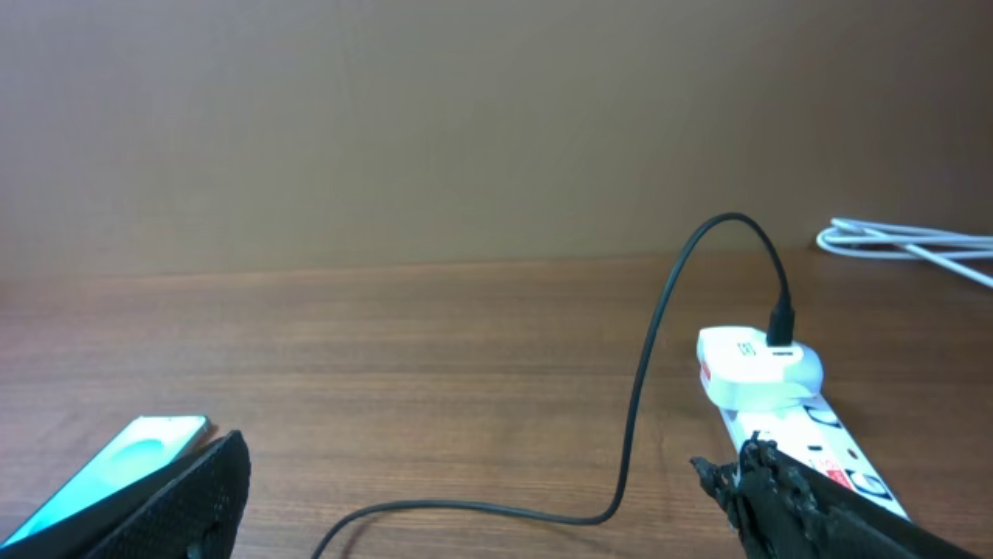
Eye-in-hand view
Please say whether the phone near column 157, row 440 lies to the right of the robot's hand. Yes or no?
no
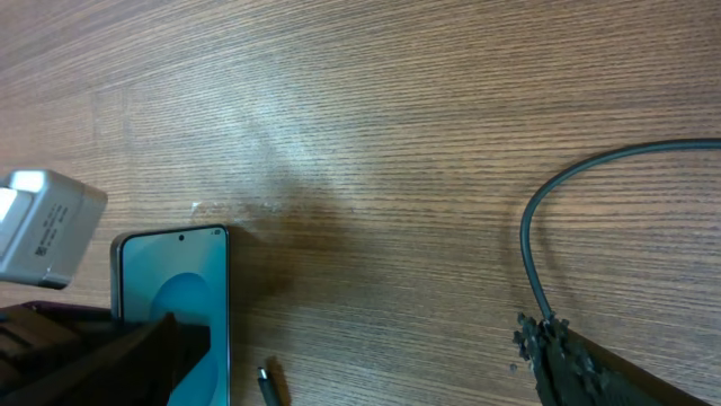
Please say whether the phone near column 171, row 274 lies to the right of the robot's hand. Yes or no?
no
